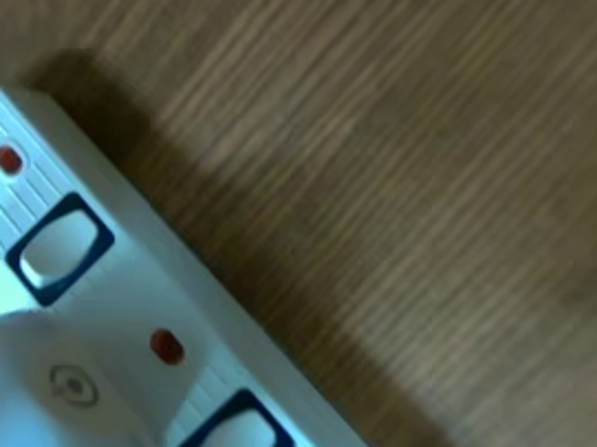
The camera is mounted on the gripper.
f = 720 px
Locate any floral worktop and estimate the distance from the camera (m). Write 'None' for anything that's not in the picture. None
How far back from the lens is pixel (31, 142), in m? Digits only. 0.153
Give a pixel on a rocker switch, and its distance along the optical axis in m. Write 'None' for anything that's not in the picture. (228, 443), 0.133 m
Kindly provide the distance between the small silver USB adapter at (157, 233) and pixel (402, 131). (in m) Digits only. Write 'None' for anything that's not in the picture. None
